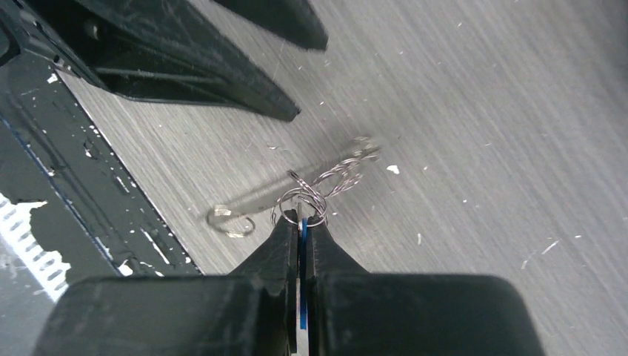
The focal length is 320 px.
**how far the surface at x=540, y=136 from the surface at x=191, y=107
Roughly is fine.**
299 mm

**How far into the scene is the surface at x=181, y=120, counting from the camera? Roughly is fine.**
276 mm

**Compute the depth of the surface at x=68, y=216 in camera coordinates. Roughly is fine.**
281 mm

